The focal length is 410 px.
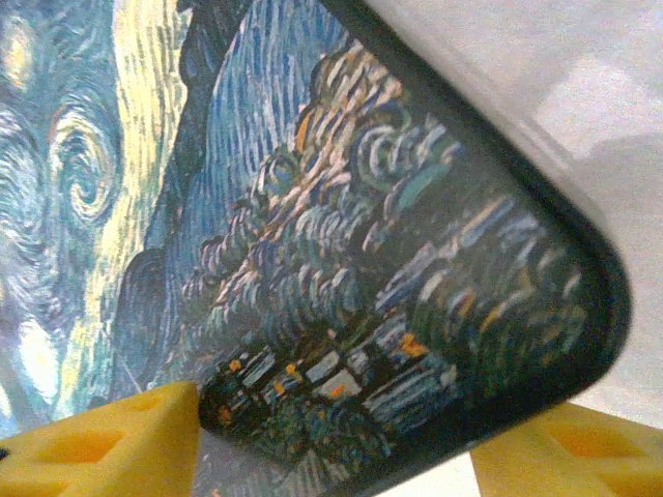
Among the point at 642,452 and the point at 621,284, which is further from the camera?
the point at 621,284

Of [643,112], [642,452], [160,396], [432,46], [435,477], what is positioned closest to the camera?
[642,452]

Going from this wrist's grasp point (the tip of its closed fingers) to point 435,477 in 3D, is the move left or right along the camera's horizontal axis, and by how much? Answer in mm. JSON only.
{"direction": "right", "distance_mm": 41}

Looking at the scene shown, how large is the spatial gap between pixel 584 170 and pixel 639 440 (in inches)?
3.05

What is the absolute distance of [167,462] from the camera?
72 millimetres

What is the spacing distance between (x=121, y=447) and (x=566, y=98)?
0.136 m

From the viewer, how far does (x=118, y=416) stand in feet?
0.245

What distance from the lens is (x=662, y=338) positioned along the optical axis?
0.111m

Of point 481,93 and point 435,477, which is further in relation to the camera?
point 435,477

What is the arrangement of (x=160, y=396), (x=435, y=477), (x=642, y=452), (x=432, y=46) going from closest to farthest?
(x=642, y=452) → (x=160, y=396) → (x=432, y=46) → (x=435, y=477)

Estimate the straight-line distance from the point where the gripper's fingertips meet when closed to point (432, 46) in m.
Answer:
0.114

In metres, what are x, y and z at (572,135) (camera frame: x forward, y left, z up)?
(0.115, -0.070, 0.033)

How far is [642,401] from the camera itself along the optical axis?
0.115m

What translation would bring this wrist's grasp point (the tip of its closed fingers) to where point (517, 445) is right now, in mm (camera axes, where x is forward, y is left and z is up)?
(-27, -30, 3)

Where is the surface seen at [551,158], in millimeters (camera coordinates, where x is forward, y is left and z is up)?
(118, -66, 27)

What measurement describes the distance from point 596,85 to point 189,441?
13.5 centimetres

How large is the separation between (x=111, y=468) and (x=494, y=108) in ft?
0.425

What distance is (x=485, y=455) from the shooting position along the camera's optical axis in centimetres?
7.8

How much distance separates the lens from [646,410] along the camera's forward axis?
11.5 cm

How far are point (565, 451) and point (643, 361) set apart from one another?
0.075 m

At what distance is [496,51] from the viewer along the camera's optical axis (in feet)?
0.404

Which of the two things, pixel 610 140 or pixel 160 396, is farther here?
pixel 610 140

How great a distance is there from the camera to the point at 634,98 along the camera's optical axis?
0.349ft

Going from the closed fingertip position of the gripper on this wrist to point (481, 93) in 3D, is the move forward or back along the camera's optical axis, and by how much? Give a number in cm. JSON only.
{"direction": "forward", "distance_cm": 3.3}

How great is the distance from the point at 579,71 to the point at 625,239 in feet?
0.159

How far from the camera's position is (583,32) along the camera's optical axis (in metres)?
0.110

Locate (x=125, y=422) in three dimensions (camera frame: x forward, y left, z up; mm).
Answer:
(73, 36, -31)
